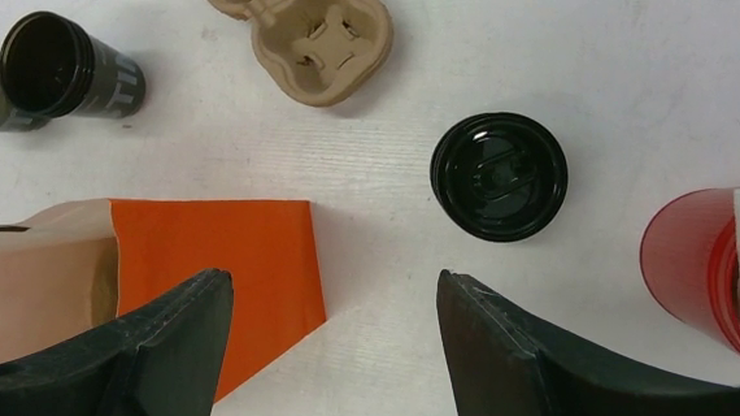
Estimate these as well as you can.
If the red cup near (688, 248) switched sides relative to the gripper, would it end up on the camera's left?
yes
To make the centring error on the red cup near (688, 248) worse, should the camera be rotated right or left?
left
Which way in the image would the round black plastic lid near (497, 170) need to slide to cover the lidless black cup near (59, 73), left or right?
left
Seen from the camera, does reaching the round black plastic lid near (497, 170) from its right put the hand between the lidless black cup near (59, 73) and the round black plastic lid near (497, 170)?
no
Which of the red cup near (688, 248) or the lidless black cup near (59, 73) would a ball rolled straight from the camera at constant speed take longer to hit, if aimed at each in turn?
the lidless black cup
